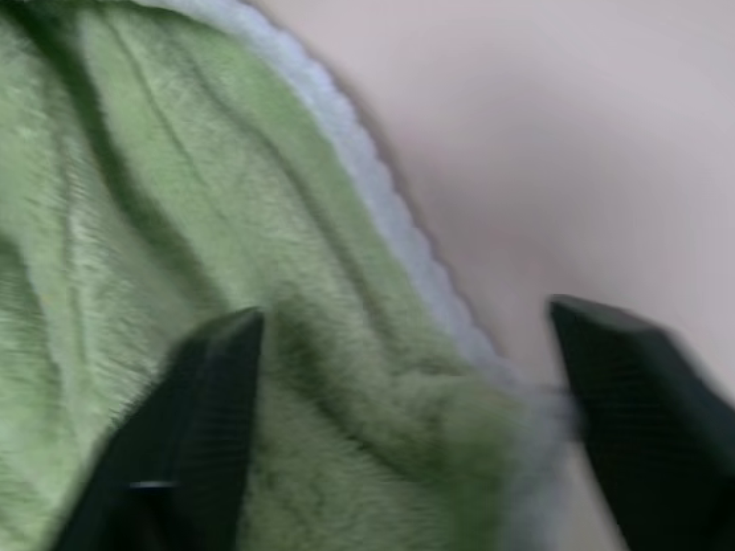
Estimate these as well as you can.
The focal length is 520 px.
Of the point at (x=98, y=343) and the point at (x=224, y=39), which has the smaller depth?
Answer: point at (x=98, y=343)
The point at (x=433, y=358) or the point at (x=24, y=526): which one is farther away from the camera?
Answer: point at (x=433, y=358)
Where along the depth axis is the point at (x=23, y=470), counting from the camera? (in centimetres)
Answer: 8.5
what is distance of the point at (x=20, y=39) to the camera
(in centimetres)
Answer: 10.5
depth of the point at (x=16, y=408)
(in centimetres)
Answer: 8.5
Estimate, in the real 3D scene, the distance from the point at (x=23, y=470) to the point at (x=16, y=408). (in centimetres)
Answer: 1.1
